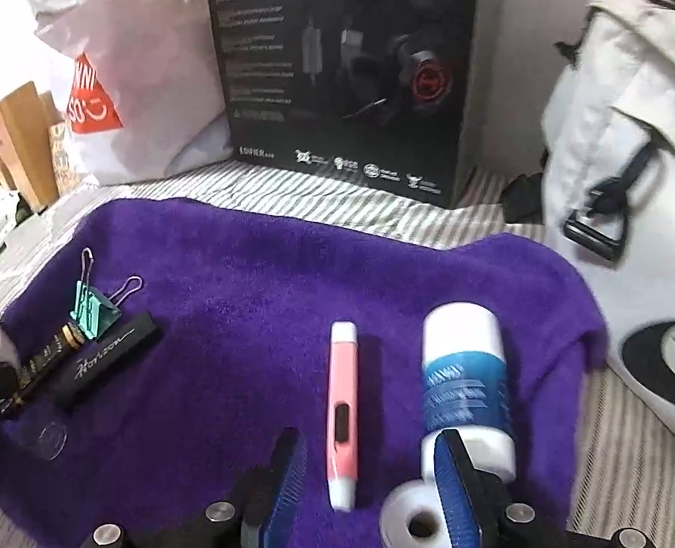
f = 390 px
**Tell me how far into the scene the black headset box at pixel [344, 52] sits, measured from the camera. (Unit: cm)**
Depth: 23.9 cm.

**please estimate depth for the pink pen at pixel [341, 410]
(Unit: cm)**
Depth: 15.2 cm.

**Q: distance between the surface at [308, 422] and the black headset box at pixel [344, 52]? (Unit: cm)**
It's about 23.5 cm.

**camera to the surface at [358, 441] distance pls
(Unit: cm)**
Depth: 15.7 cm.

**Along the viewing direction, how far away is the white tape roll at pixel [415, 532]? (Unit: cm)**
The camera is 10.5 cm from the white tape roll at pixel [415, 532].

